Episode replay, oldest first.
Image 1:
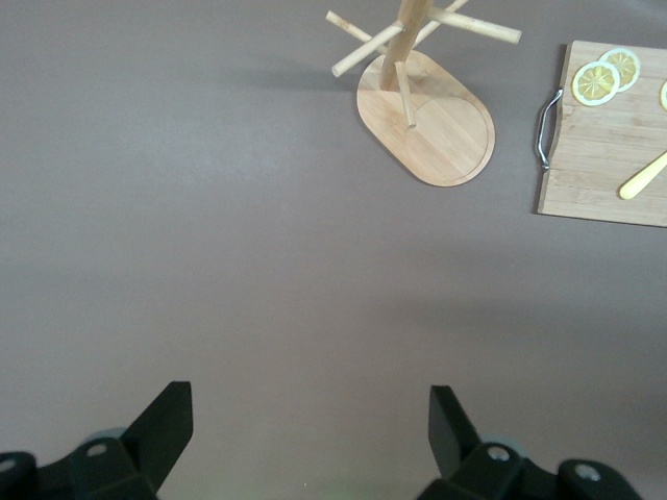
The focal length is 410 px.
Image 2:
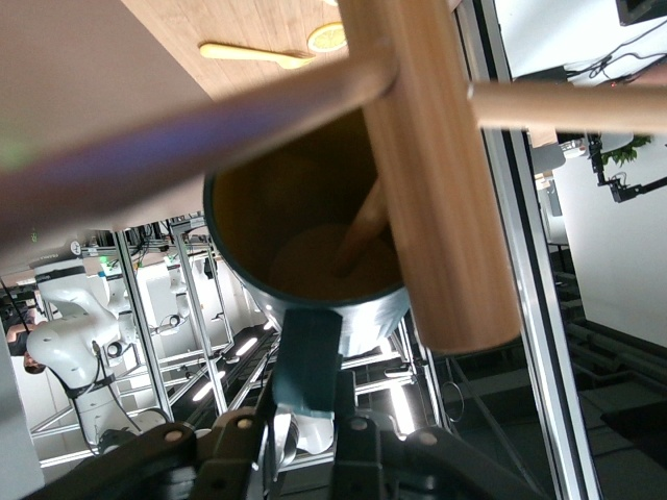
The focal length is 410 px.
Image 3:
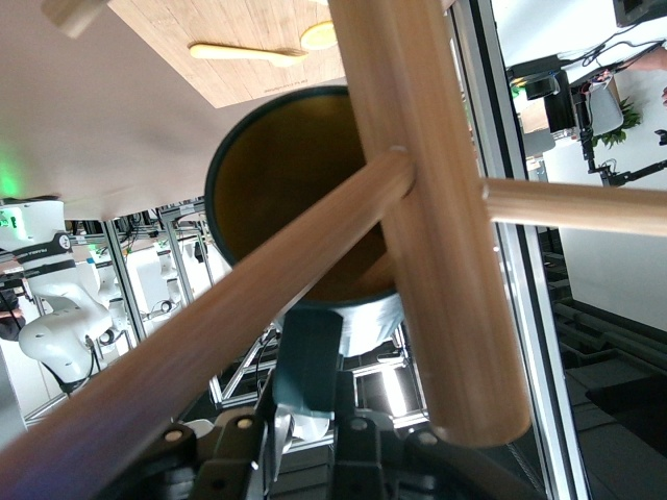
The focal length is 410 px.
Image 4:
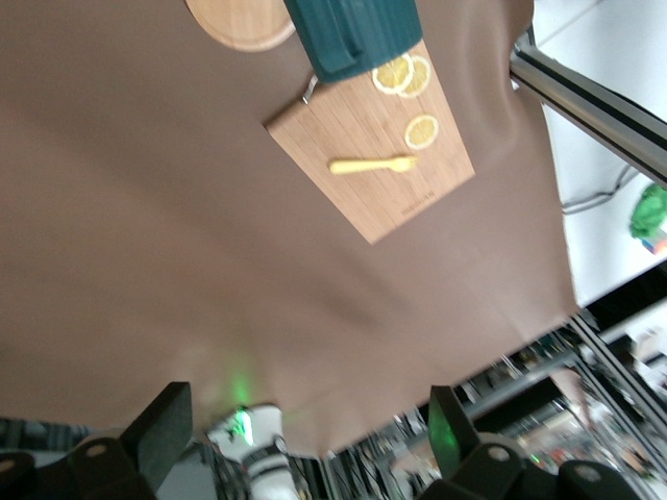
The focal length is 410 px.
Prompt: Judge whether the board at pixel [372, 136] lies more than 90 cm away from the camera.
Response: no

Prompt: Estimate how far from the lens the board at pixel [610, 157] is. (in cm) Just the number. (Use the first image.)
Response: 57.1

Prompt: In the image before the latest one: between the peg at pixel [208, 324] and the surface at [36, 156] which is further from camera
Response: surface at [36, 156]

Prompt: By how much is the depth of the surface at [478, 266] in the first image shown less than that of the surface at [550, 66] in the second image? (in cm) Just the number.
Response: 29.9

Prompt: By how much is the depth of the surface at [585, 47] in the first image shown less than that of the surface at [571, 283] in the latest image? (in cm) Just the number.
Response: 75.5

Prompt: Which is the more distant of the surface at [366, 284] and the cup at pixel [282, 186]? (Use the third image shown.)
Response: cup at pixel [282, 186]

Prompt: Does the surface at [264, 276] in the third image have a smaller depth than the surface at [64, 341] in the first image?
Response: yes

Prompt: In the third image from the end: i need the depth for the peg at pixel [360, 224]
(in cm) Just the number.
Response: 13.6

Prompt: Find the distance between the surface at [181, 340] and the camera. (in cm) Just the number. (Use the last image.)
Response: 83.7

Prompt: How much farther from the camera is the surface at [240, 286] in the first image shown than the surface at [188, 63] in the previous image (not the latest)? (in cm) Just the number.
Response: 15.8

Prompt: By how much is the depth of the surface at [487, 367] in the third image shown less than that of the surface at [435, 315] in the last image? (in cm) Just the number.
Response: 105.3

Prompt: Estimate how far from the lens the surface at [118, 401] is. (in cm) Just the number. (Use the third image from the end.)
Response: 109.0

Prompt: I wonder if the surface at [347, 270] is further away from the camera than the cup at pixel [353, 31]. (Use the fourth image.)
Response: yes

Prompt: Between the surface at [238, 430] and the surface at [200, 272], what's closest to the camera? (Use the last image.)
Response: surface at [200, 272]

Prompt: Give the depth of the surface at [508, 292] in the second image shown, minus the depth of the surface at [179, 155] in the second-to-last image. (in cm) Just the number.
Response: -85.8

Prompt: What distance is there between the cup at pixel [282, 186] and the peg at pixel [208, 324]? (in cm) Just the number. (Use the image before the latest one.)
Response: 10.9

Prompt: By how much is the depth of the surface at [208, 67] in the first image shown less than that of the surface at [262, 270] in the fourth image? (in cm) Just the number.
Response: 19.0

